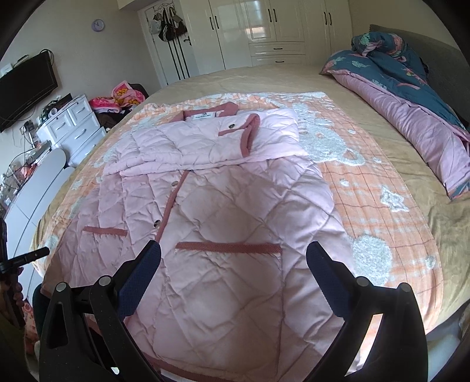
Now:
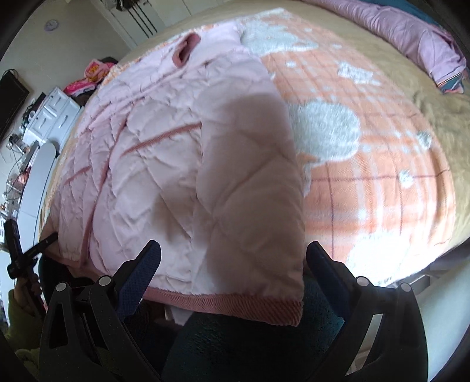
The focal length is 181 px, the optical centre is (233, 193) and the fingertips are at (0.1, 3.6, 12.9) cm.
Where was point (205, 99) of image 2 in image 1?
[285, 222]
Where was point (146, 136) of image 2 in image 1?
[214, 237]
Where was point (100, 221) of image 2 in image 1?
[155, 312]
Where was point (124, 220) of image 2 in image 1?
[198, 325]
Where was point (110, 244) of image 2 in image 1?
[173, 339]
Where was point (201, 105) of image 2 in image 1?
[282, 229]
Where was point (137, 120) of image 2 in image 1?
[194, 205]
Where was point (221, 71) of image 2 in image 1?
[290, 182]
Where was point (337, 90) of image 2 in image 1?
[380, 221]
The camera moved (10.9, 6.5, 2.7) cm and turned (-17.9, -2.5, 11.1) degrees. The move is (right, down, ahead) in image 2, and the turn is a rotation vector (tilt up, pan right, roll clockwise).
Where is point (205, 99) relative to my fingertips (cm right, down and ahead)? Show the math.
In image 1: (285, 222)
Lens distortion: significant, but it mostly cancels in the depth
With the camera's turn undone = (285, 222) rotated by (17.9, 2.5, -11.1) degrees = (293, 154)
Shift in x = 293 − 205 = 88 px
Pixels from centre = 293 − 233 = 60 px
Depth = (focal length × move right − pixels from centre × move ahead) ÷ shift = (181 × 10.9 − 60 × 2.7) ÷ 88 = (1972.9 − 162) ÷ 88 = 1810.9 ÷ 88 = 20.6 cm
Right of the camera ≈ -3.6 cm
Down from the camera ≈ -12.0 cm
Offset = (right, down, depth) − fingertips = (-3.6, -12.0, 20.6) − (0.1, 3.6, 12.9) = (-3.7, -15.6, 7.7) cm
Is that point where the fingertips would close? no
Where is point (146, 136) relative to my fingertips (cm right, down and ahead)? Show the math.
In image 1: (214, 237)
Lens distortion: too large to triangulate
Depth ≈ 21.9 cm
Right of the camera ≈ -12.0 cm
Down from the camera ≈ -7.8 cm
Offset = (right, down, depth) − fingertips = (-12.0, -7.8, 21.9) − (0.1, 3.6, 12.9) = (-12.1, -11.4, 9.0) cm
Is that point where the fingertips would close? no
